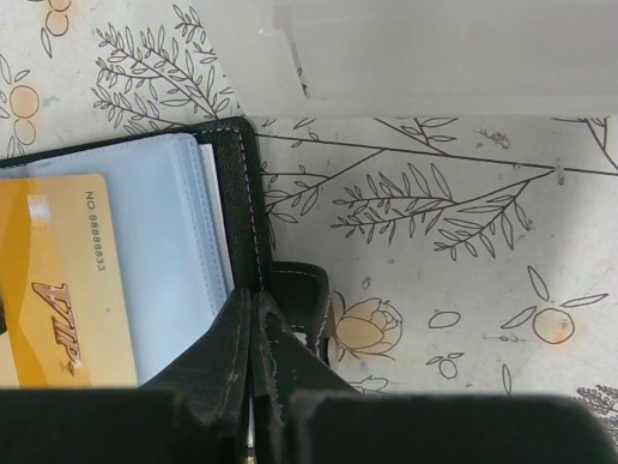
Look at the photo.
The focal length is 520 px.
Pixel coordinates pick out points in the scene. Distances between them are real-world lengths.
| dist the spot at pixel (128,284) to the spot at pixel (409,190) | 8.7 centimeters |
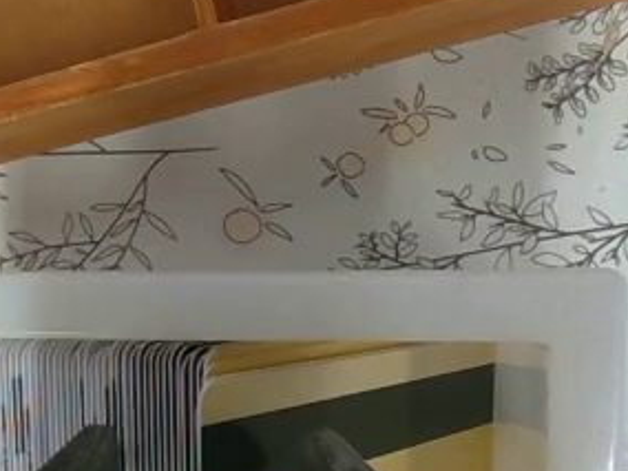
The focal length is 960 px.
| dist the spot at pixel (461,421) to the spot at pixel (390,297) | 5.9 centimeters |
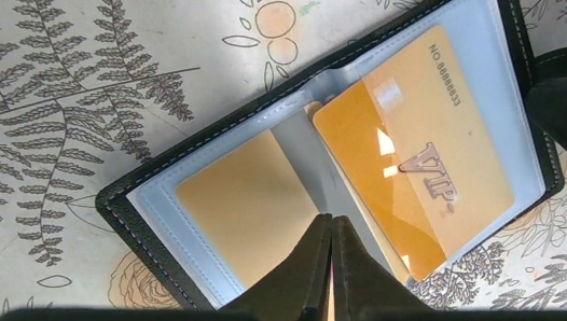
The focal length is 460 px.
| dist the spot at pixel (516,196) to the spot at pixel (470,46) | 6.8 centimeters |
